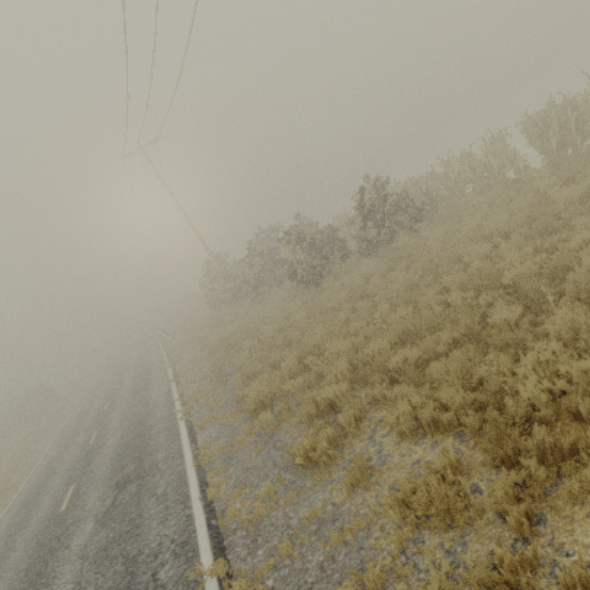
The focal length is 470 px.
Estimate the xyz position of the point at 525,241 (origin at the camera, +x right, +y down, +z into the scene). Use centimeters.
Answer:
(483, -108, 959)

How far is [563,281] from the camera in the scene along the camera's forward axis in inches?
298

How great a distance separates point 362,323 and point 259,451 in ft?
13.2

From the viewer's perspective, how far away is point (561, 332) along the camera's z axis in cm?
578

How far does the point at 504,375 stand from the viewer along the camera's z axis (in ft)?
20.2

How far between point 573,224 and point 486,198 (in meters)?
5.52

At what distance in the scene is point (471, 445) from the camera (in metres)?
5.41

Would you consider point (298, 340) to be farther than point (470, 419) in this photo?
Yes

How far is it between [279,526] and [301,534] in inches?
20.7

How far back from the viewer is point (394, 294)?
38.5ft

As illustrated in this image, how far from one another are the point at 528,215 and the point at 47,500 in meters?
15.6

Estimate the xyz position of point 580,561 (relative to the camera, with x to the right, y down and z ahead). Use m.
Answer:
(2.09, 1.95, 3.20)

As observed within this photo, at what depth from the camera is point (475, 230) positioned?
38.2 ft

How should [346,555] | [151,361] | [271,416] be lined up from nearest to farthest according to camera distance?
[346,555], [271,416], [151,361]

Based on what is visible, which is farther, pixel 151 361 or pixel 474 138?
pixel 474 138

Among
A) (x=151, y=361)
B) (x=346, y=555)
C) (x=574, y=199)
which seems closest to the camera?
(x=346, y=555)

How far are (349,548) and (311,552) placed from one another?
0.56 metres

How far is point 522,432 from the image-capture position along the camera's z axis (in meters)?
4.84

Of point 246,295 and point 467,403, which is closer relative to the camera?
point 467,403

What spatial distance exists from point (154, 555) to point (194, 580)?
1465 mm

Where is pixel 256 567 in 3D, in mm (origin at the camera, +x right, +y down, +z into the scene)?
(-480, 3461, 5710)

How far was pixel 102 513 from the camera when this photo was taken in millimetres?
10111
